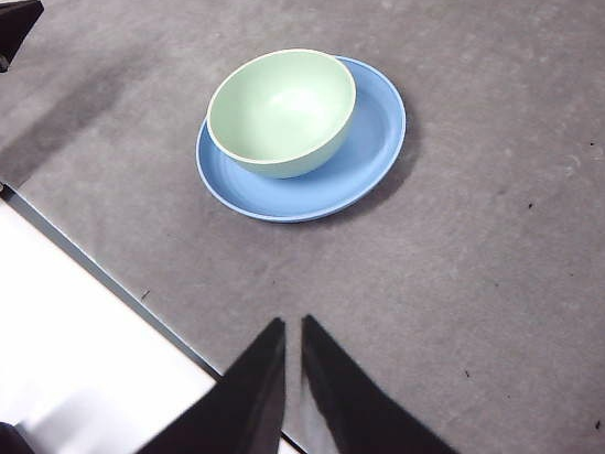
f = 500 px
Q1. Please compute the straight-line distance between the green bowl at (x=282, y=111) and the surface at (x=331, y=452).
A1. 432 mm

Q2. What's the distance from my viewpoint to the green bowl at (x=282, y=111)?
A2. 488 mm

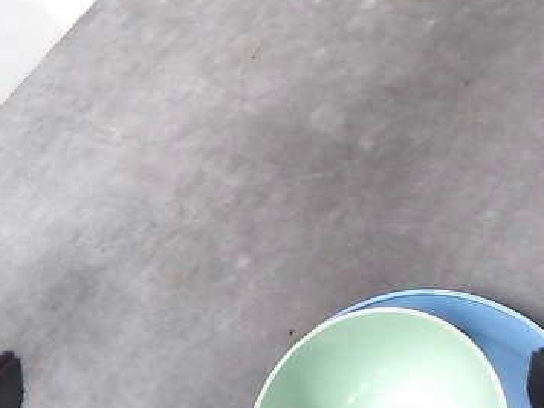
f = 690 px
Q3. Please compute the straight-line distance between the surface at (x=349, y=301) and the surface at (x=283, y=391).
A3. 99 mm

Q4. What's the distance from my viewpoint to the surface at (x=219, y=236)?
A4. 554 mm

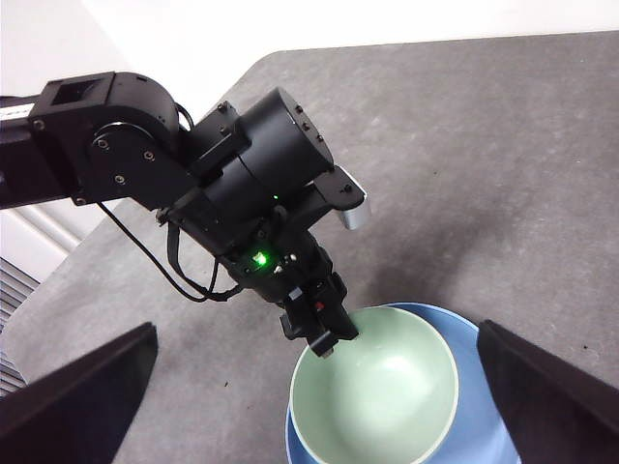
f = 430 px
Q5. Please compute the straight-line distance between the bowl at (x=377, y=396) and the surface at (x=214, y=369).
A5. 202 mm

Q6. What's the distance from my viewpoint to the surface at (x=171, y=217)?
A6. 275 mm

